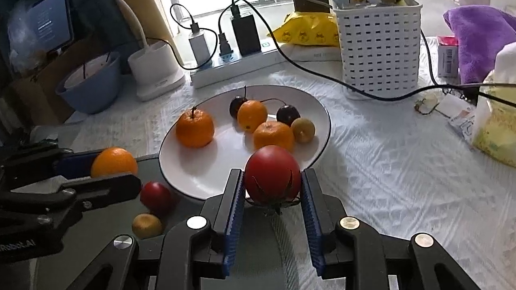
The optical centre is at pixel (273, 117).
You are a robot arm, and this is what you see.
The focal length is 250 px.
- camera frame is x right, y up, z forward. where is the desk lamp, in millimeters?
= (-228, 73, 442)
